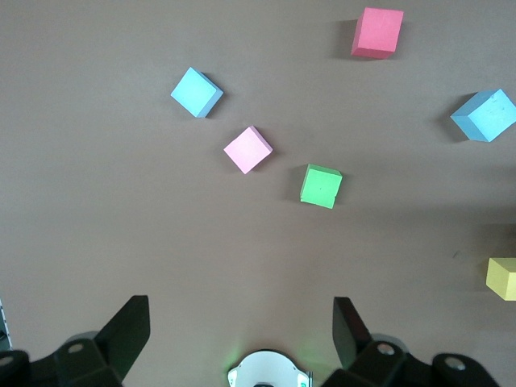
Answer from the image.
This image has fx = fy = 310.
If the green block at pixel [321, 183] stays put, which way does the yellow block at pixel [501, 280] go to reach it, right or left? left
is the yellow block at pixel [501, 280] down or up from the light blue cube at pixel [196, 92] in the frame down
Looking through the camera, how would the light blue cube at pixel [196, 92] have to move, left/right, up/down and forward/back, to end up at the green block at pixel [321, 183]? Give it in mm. right: 219 millimeters / down: 157 millimeters / forward: 18 millimeters
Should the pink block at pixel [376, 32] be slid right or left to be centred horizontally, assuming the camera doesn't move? left
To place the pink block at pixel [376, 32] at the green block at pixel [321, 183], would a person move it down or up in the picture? down
